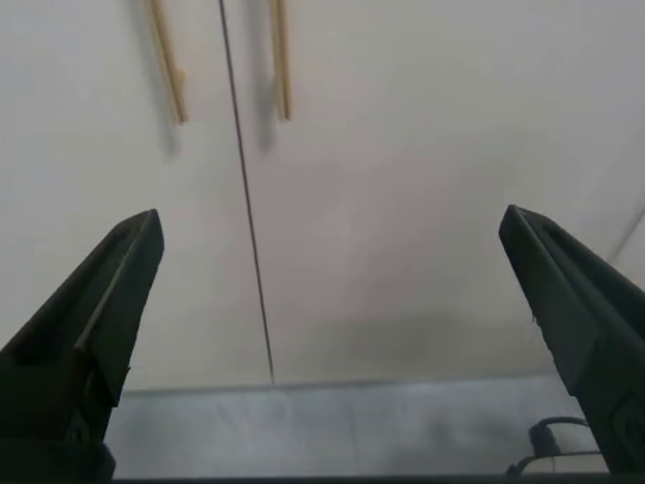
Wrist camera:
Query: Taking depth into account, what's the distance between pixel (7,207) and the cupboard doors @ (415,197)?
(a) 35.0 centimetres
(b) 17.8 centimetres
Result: a
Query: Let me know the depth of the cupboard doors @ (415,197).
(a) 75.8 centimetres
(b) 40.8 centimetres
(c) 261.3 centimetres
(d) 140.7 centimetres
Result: b
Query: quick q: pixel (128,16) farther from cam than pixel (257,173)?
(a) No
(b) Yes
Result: a
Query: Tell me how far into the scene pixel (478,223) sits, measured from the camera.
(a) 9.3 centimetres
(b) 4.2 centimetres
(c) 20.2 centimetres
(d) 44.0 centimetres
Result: d
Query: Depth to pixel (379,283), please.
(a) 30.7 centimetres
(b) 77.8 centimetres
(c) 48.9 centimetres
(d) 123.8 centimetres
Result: c
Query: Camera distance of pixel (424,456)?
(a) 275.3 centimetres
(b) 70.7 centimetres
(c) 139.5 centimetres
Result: b
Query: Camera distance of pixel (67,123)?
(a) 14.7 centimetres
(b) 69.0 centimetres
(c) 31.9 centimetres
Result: c
